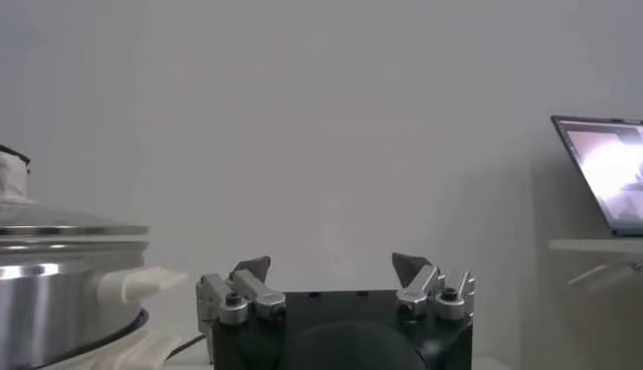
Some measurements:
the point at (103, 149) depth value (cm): 64.1
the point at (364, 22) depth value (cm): 68.3
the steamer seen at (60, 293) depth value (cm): 21.1
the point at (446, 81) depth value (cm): 68.7
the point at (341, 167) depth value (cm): 66.0
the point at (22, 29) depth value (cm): 64.6
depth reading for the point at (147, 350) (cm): 26.1
